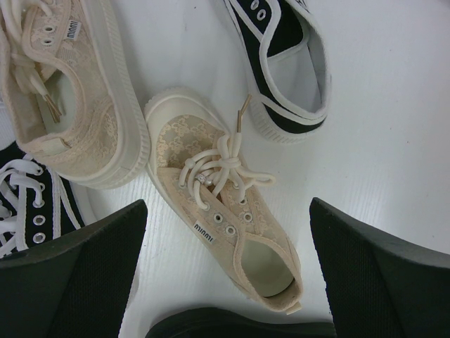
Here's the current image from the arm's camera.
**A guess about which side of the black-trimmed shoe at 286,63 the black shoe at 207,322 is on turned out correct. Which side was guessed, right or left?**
left

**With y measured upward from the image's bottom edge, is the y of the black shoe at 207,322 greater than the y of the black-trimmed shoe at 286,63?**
no

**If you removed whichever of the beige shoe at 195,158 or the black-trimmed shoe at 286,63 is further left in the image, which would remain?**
the black-trimmed shoe

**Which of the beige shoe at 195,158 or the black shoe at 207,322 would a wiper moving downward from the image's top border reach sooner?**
the beige shoe

